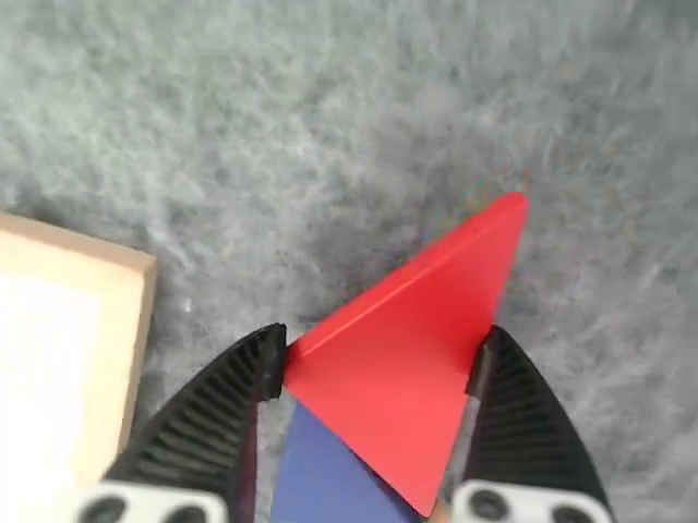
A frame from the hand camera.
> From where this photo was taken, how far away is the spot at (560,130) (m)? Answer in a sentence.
From where the picture was taken, the spot at (560,130) is about 0.123 m away.
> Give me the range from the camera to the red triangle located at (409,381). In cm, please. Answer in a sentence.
The red triangle located at (409,381) sits 12.4 cm from the camera.
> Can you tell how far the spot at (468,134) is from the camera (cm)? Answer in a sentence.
The distance between the lens and the spot at (468,134) is 12.4 cm.
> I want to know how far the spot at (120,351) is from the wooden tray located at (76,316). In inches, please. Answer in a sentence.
The estimated distance from the wooden tray located at (76,316) to the spot at (120,351) is 0.6 in.
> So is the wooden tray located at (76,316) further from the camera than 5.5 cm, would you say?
Yes.
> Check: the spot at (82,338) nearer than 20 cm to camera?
Yes.
